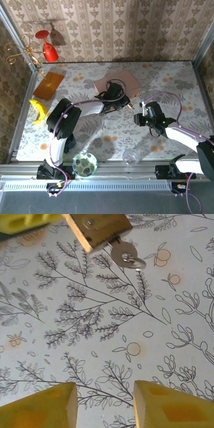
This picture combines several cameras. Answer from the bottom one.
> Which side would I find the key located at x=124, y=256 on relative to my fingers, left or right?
Right
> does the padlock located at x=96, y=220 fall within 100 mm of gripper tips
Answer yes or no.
Yes
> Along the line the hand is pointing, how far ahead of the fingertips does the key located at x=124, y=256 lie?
Roughly 0.05 m
